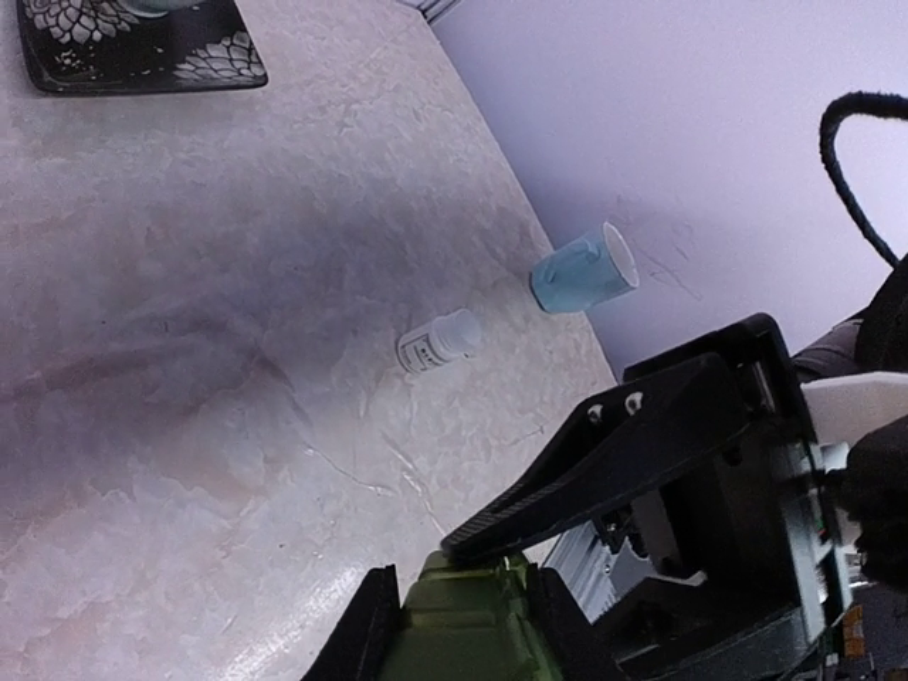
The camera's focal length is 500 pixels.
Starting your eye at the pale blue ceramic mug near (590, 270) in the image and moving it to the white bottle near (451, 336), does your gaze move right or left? Left
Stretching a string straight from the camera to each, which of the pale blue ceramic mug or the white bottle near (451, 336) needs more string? The pale blue ceramic mug
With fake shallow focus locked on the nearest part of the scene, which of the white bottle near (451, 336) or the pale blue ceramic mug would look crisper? The white bottle
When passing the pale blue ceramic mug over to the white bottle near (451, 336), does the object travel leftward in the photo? Yes
